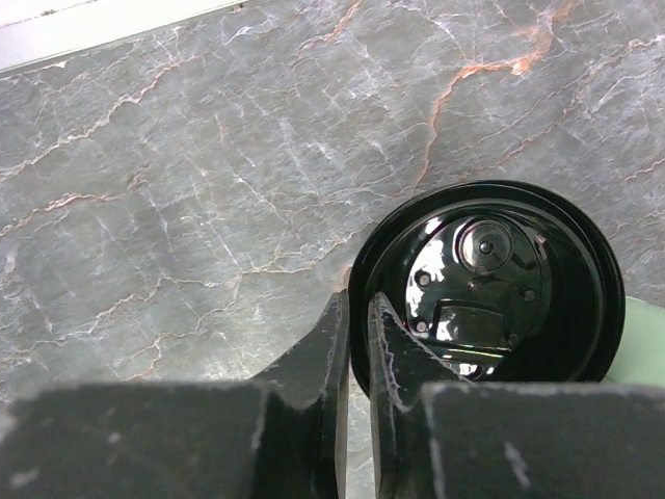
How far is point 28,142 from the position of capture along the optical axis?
0.747 ft

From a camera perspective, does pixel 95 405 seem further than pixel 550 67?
No

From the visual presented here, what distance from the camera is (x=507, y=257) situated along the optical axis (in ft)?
0.470

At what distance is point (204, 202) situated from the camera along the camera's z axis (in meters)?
0.226

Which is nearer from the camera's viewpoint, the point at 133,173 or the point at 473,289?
the point at 473,289

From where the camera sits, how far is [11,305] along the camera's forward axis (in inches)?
9.18

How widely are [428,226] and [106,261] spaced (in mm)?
168

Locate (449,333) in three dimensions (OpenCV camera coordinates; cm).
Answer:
(4.1, 2.9, 15.3)

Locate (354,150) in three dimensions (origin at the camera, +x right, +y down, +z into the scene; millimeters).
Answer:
(11, -49, 222)

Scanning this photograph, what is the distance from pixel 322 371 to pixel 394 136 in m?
0.162

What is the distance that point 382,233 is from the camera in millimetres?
140

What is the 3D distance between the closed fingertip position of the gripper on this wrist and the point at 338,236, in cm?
7.9

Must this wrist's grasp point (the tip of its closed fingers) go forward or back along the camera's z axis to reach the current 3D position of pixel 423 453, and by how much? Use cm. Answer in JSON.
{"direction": "back", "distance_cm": 11.4}

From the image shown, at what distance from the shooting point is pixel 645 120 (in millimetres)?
214

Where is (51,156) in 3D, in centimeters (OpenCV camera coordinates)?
(-13.7, -4.5, 22.8)

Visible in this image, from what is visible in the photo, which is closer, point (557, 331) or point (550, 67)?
point (557, 331)

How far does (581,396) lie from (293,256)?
19.8cm

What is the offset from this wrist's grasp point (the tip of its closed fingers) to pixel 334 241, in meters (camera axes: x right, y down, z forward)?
(-0.008, -0.021, 0.076)

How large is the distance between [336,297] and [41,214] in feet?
0.574

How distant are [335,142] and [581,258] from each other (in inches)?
5.04

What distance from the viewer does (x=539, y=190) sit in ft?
0.428

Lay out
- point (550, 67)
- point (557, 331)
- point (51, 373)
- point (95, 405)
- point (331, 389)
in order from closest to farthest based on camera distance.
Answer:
point (95, 405)
point (331, 389)
point (557, 331)
point (550, 67)
point (51, 373)

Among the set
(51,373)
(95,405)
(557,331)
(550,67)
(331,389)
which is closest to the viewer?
(95,405)

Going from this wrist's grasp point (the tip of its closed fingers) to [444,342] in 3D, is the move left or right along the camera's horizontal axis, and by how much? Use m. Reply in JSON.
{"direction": "right", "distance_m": 0.030}

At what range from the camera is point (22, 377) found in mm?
235

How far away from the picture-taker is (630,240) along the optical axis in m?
0.219

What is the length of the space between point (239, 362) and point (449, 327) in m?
0.121
